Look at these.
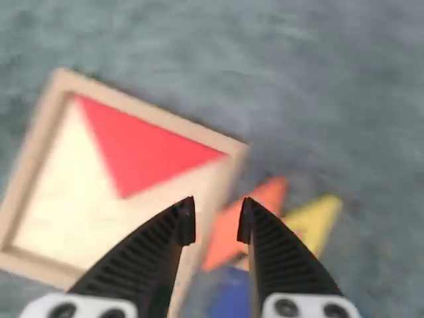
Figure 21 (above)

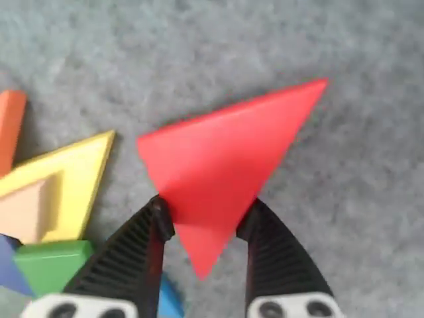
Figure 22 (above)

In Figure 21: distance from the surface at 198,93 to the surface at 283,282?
13.1 centimetres.
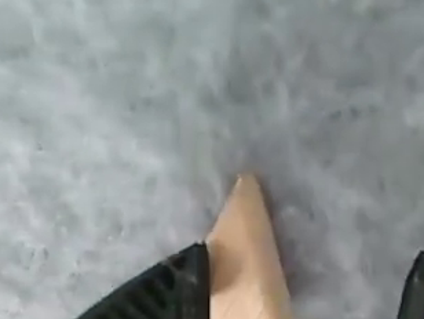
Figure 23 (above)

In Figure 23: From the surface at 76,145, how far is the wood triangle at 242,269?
3.9 centimetres.
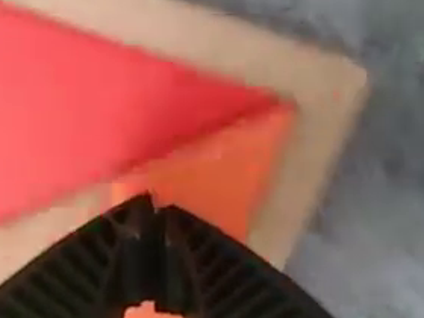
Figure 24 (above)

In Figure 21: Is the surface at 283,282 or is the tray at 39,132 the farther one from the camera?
The tray at 39,132.
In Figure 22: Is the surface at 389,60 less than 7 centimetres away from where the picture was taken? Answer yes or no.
No.
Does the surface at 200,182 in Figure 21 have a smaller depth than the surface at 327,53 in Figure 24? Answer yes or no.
No.
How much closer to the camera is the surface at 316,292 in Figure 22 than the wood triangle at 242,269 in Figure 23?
3.9 centimetres.
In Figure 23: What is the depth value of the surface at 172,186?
12.2 centimetres.
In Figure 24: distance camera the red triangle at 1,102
12.0 centimetres.
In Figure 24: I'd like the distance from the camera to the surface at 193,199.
12.8 centimetres.
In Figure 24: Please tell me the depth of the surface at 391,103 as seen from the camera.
13.4 centimetres.
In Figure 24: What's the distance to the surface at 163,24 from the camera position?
11.8 centimetres.
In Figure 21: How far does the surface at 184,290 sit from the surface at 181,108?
11.3 centimetres.
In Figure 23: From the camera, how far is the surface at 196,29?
10.9 centimetres.
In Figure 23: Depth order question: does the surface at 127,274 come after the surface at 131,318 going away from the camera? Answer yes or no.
Yes.
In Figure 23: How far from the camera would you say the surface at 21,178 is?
12.4 centimetres.
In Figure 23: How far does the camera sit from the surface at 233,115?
11.4 centimetres.
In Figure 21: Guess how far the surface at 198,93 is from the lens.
18.8 centimetres.
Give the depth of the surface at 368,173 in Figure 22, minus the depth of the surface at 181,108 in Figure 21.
-6.2 centimetres.
